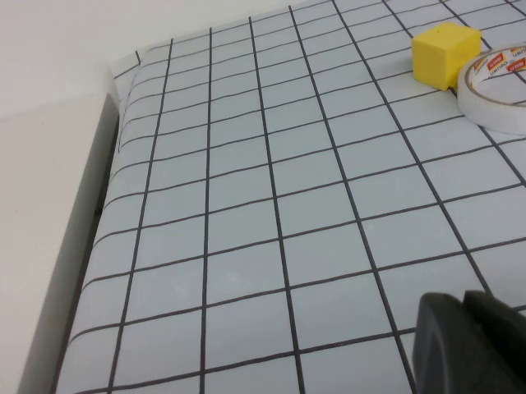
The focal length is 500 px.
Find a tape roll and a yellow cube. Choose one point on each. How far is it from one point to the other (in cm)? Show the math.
Tape roll: at (497, 86), depth ≈ 37.0 cm
Yellow cube: at (443, 54), depth ≈ 36.4 cm
Offset in the image plane ≈ 4.7 cm
Depth offset = 37.0 − 36.4 = 0.6 cm
Straight-line distance = √(offset in the image plane² + depth offset²) = √(4.7² + 0.6²) = 4.7 cm
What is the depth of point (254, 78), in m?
0.477
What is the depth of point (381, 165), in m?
0.335
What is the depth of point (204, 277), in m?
0.295
